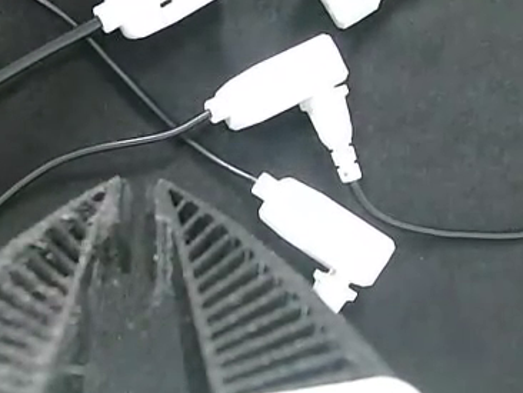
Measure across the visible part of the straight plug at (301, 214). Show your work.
True span ≈ 5.9 cm
Edge pixels: (262, 175), (372, 285)
Span in pixels = sqrt((372 - 262)^2 + (285 - 175)^2) = 156 px
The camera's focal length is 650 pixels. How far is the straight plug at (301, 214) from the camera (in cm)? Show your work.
Depth = focal length * true span / span in pixels = 650 * 5.9 / 156 = 24.6 cm
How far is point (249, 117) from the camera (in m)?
0.27
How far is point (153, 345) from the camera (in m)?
0.26
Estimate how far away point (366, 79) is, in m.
0.29
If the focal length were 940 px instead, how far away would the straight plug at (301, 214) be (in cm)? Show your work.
Depth = focal length * true span / span in pixels = 940 * 5.9 / 156 = 35.6 cm
